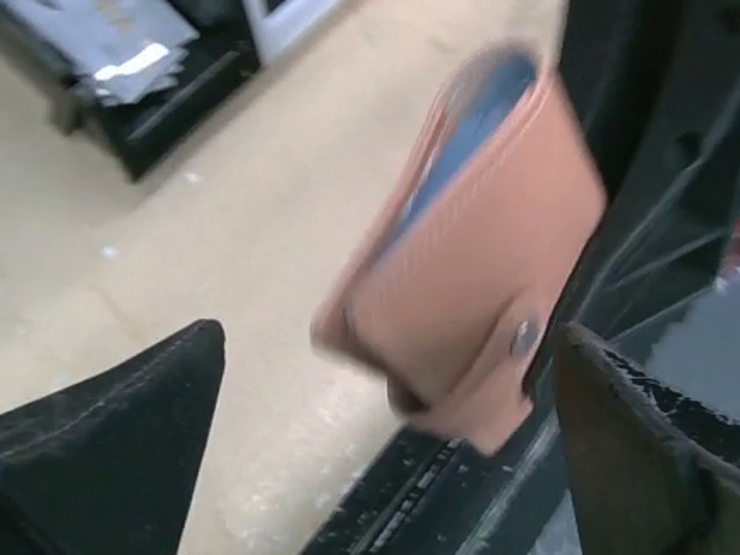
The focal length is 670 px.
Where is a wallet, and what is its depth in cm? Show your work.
Location: (442, 300)
Edge pixels: (396, 411), (568, 101)
Size in the image = √((568 − 396)² + (411 − 101)²) = 355 px
True size ≈ 8.3 cm
Depth = focal length × true size ÷ size in the image = 670 × 8.3 ÷ 355 = 15.7 cm
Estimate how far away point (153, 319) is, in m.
0.42
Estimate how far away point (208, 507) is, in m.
0.41
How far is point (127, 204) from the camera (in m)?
0.42
